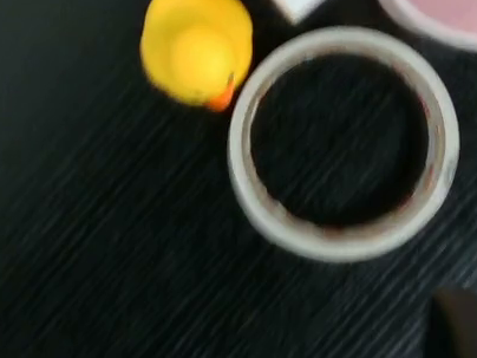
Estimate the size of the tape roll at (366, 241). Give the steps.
Actual size ≈ 10.0 cm
Opposite edges: (343, 27), (343, 261)
Apparent size = 261 - 27 = 234 px
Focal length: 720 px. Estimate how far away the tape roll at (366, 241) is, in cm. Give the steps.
Depth = focal length · actual size / apparent size = 720 · 10.0 / 234 = 30.8 cm
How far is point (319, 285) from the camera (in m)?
0.319
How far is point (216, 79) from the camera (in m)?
0.290
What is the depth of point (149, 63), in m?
0.308
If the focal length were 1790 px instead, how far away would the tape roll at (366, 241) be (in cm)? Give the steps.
Depth = focal length · actual size / apparent size = 1790 · 10.0 / 234 = 76.5 cm
